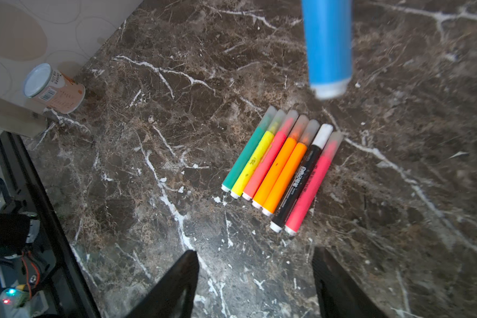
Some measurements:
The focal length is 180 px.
Give the distance from the end effector fingertips to the white cap at column 326, row 127. Use centimetres. No need to be exact. Don't use digits. Nineteen centimetres
So is the blue barrel left of the fingers, or right of them? Right
Distance from the jaw tips to the pink pen at column 310, row 189 along the approach axis? Use centimetres. No need to be exact. Don't use digits. Twelve centimetres
Camera view: the pink pen at column 310, row 189 left or right of the gripper? Right
how far is the blue barrel off the gripper line vertically in the hand cam
Use centimetres. No need to be exact. Don't use digits. Eight centimetres up
With 3 centimetres more along my pointing direction, would I still be short of the blue barrel? No
